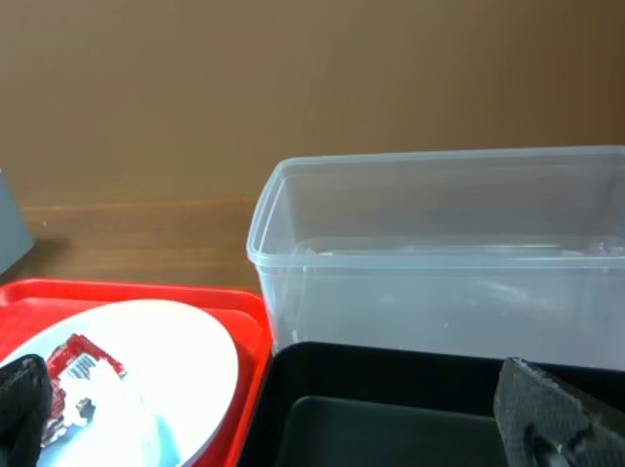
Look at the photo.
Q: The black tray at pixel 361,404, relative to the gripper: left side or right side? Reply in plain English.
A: Confirmed: right.
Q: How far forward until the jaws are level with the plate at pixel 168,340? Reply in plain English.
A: About 22.4 centimetres, forward only.
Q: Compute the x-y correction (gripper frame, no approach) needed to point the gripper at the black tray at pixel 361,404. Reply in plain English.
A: Move 5.8 centimetres right and 17.6 centimetres down.
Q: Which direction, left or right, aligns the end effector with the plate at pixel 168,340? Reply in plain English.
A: I'm going with left.
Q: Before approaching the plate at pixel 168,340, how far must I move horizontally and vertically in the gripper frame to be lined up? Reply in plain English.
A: The gripper should go 8.6 centimetres left and 18.1 centimetres down.
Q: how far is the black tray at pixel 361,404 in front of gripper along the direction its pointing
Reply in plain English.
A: 15.5 centimetres.
